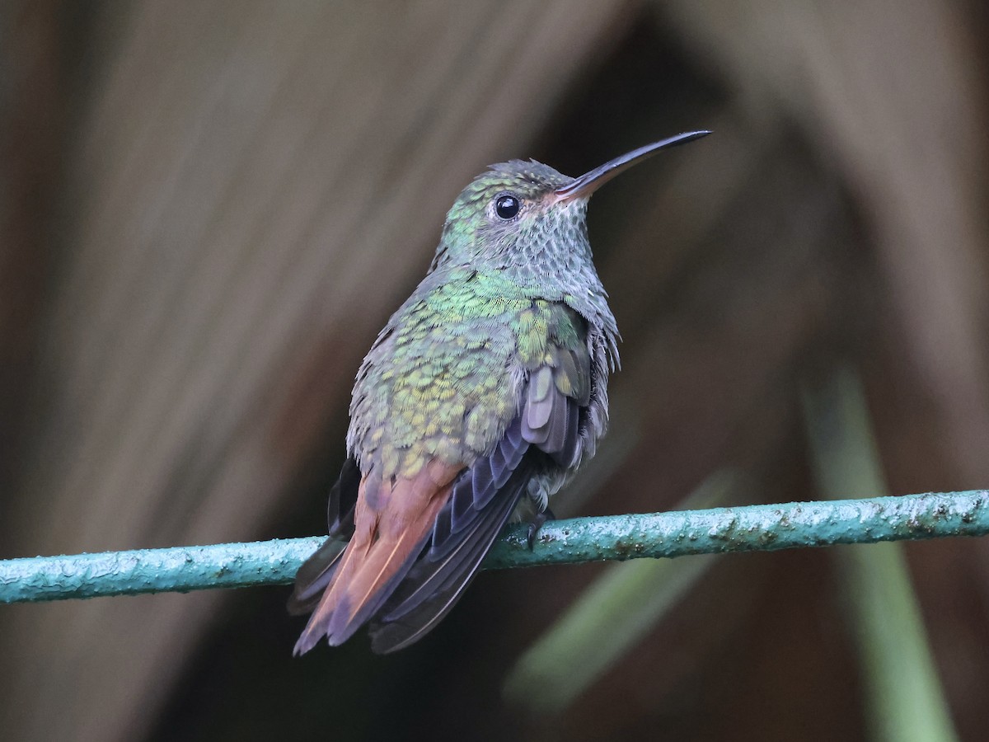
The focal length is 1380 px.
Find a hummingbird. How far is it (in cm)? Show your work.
Position in the image: (466, 404)
Edge pixels: (340, 641), (633, 150)
Apparent size = √((633 - 340)² + (641 - 150)²) = 572 px
True size ≈ 7.5 cm
Distance from the camera = focal length × true size / apparent size = 1380 × 7.5 / 572 = 18.1 cm
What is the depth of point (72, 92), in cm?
21.8
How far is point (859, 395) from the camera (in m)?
0.224
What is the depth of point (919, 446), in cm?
21.4
